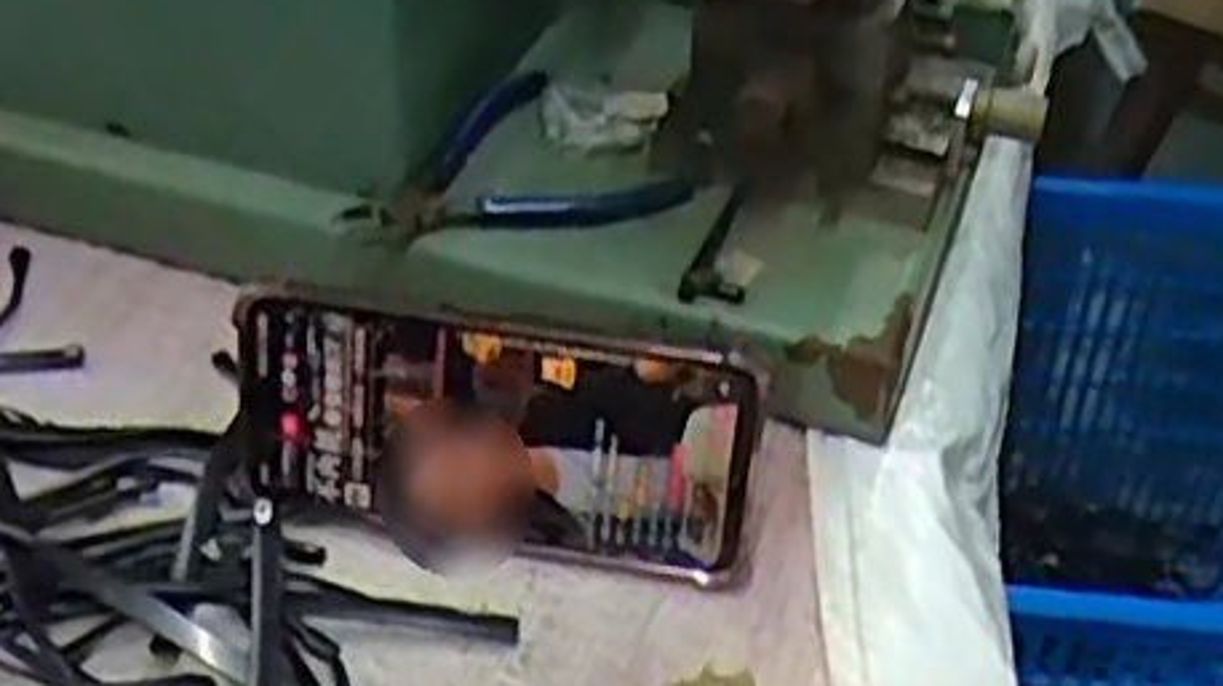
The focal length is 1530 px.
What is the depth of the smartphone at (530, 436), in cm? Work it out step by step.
Edges: (238, 410), (750, 482)
Physical size parallel to the image plane ≈ 16.2 cm
Apparent size = √((750 − 238)² + (482 − 410)²) = 517 px
Depth = focal length × physical size / apparent size = 1530 × 16.2 / 517 = 47.9 cm
